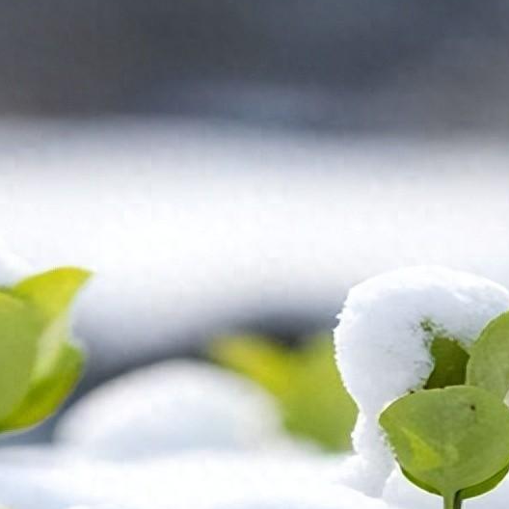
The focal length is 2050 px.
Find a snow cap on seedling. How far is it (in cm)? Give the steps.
Position in the image: (402, 345)
Opposite edges: (350, 481), (446, 269)
Size in the image = sqrt((446 - 350)^2 + (481 - 269)^2) = 233 px
Actual size: about 4.0 cm
Depth = focal length * actual size / size in the image = 2050 * 4.0 / 233 = 35.2 cm
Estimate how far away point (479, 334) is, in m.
0.352
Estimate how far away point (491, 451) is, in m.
0.338
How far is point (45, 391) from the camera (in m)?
0.376
